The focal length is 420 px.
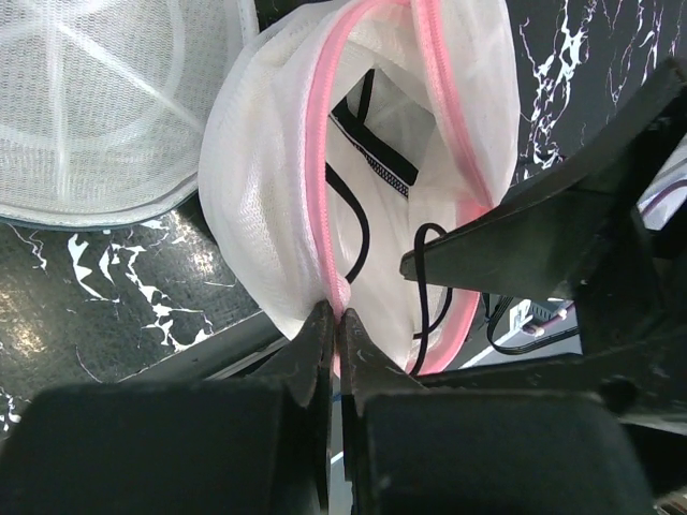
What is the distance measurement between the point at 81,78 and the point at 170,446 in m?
0.173

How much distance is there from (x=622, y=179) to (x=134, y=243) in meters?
0.207

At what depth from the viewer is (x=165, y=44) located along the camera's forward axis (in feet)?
0.555

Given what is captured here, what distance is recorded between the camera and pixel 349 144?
23.2 centimetres

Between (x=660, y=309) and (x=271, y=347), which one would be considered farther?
(x=271, y=347)

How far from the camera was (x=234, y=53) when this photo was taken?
0.192 metres

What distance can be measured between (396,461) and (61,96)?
0.599 feet

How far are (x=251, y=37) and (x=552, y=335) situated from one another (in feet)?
1.493

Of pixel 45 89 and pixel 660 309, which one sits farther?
pixel 45 89

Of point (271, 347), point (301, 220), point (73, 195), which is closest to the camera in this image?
point (301, 220)

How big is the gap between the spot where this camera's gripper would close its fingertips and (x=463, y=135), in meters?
0.087

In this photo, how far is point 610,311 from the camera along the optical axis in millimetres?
155

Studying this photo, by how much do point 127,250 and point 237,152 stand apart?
10.3cm

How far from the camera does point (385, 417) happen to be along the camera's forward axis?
33 mm

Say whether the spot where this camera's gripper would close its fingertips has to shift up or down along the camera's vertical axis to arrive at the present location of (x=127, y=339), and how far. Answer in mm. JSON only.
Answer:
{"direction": "down", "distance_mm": 22}

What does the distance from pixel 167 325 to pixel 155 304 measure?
1.6 centimetres

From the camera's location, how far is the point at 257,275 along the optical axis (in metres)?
0.142

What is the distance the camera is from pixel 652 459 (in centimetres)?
10.9

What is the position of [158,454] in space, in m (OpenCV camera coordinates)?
(-0.014, 0.014, 0.031)

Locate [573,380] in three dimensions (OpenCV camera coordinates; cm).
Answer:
(5.8, 3.0, 10.5)

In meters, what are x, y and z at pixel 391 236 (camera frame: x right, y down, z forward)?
(0.025, -0.014, 0.228)

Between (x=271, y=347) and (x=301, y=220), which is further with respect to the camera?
(x=271, y=347)

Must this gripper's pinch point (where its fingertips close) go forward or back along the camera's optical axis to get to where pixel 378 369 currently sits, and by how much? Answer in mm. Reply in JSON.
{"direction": "back", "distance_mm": 62}

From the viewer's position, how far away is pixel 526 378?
4.48 inches

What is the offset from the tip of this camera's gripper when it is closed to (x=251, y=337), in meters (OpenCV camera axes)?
(-0.058, 0.029, 0.119)

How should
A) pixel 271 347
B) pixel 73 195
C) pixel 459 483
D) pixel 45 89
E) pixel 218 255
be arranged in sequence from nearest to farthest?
pixel 459 483 < pixel 45 89 < pixel 73 195 < pixel 218 255 < pixel 271 347

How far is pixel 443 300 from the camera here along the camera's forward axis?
20.9cm
